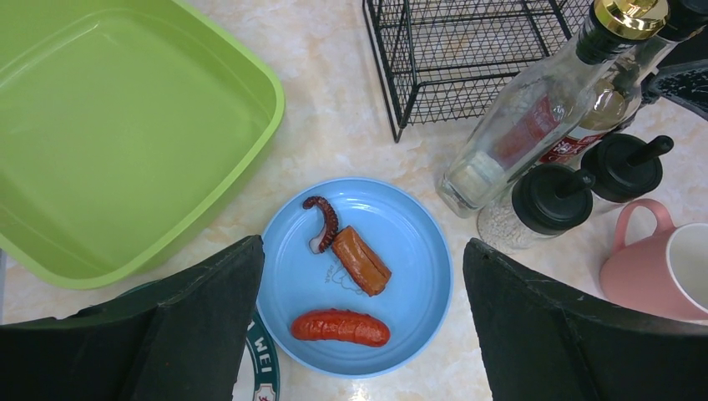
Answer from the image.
Query: Which direction, left or right from the camera's perspective, does the sausage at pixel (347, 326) travel if someone pushes it directly away from the pink mug?
[A] left [B] right
Result: [A]
Query: Is the sausage's pixel column index in the image lower than the black-lidded jar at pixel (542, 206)'s?
[A] yes [B] no
Result: [A]
Query: Hand placement for shoving the pink mug away from the gripper: right or left side of it, from the camera's view?
[A] right [B] left
Result: [B]
Query: Fill the blank with left or right so the sentence is correct for the camera view: 'The gripper is not to the ___ of the black-lidded jar.'
[A] right [B] left
Result: [A]
